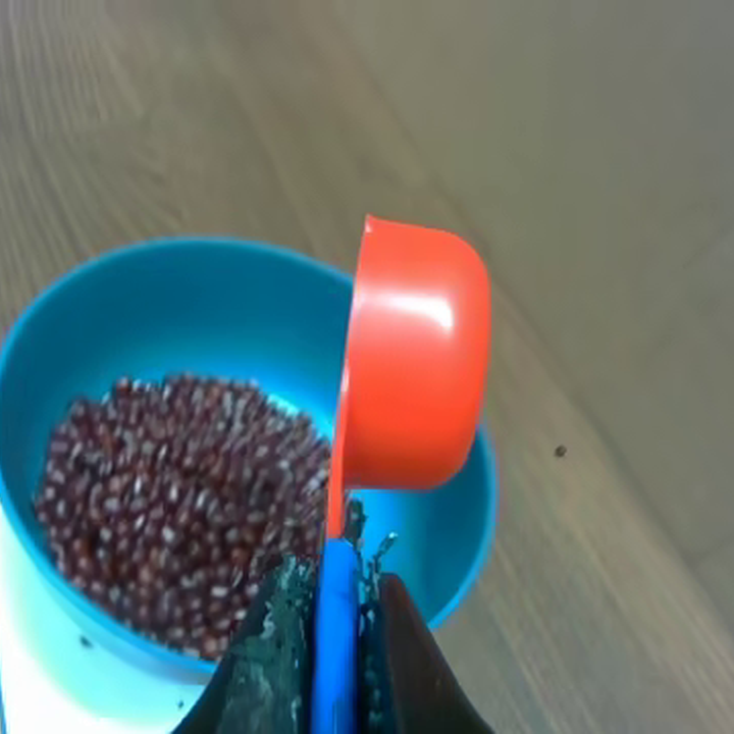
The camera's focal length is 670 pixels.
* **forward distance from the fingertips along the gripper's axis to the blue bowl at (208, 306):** 19.4cm
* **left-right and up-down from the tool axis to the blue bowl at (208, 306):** left: 6.4cm, down: 2.4cm
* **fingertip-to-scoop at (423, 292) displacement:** right: 1.3cm, up: 3.0cm, forward: 5.2cm
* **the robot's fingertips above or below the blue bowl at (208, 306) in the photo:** below
